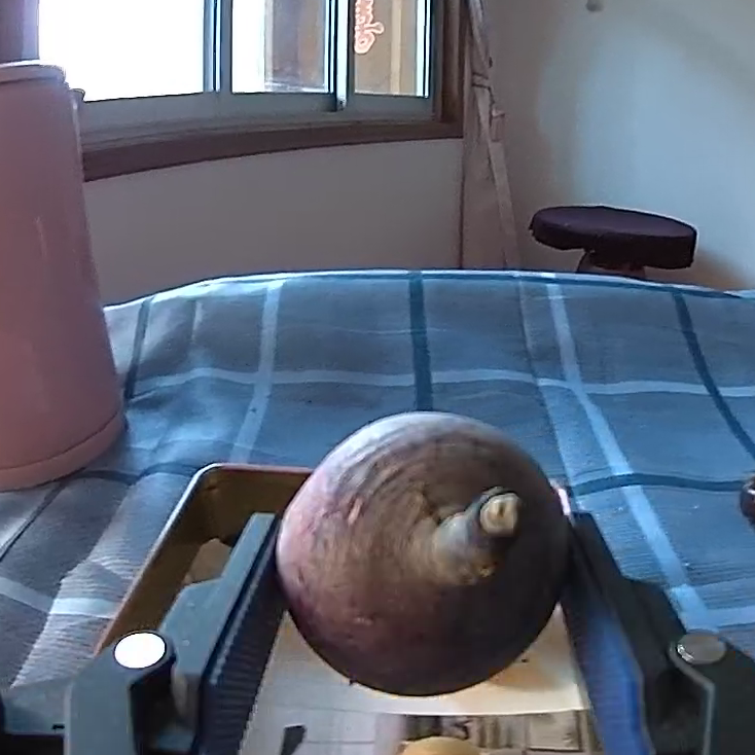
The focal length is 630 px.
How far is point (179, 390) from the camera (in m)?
0.398
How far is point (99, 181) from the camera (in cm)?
105.9
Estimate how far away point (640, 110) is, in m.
2.296
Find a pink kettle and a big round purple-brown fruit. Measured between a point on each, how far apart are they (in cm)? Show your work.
Pink kettle: pixel (7, 381), depth ≈ 28.8 cm
Big round purple-brown fruit: pixel (425, 552), depth ≈ 8.8 cm
Offset in the image plane ≈ 22.5 cm
Depth offset = 28.8 - 8.8 = 20.0 cm
Distance = √(offset in the image plane² + depth offset²) = √(22.5² + 20.0²) = 30.1 cm
